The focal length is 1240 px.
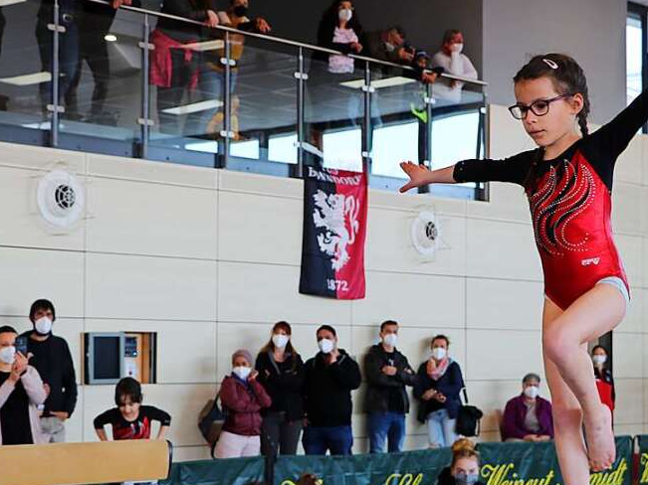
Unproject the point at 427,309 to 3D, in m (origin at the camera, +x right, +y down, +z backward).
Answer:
(1.33, 0.86, -15.84)

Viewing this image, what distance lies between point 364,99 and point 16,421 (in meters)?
5.85

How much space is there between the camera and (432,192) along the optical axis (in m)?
16.0

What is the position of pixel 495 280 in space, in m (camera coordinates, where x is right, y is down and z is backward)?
(2.33, 0.52, -16.87)

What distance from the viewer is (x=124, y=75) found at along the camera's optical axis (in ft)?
40.6

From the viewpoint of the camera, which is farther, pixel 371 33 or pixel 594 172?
pixel 371 33

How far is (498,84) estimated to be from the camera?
17114 mm

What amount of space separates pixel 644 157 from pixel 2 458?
14.9 metres

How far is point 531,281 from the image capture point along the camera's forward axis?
17423mm

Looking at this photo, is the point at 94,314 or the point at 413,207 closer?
the point at 94,314

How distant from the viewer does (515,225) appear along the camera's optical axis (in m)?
17.3

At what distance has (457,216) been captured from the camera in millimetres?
16374

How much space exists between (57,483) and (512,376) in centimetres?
1111

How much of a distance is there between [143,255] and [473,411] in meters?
4.69

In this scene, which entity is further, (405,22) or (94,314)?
(405,22)

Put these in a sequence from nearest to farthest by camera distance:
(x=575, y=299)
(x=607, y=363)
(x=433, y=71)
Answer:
(x=575, y=299) → (x=433, y=71) → (x=607, y=363)

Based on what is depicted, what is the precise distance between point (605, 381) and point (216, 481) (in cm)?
775

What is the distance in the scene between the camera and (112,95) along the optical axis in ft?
40.7

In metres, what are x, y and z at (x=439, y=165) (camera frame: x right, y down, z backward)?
(1.42, -0.95, -15.32)

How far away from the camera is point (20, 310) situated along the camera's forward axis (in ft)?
39.5

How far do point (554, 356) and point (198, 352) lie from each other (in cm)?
995

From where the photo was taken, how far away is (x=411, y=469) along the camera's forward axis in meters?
12.1

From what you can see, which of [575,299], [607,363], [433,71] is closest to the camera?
[575,299]
